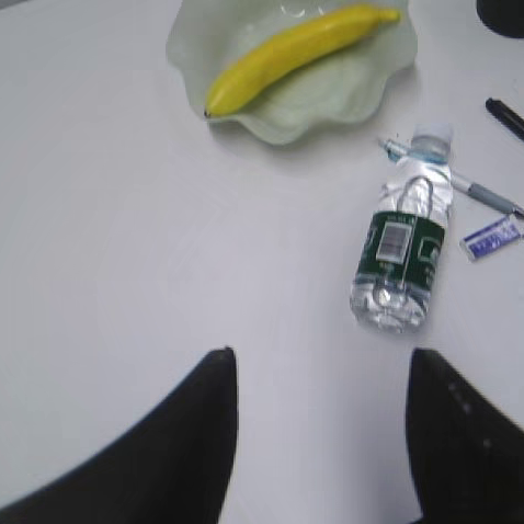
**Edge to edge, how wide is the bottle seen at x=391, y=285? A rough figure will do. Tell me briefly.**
I'd estimate 5cm.

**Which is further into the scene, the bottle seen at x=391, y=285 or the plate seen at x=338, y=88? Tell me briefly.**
The plate is the farther one.

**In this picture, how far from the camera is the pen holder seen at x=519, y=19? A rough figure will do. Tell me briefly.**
49cm, roughly.

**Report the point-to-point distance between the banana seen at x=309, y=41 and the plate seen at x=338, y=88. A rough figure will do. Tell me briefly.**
Roughly 5cm.

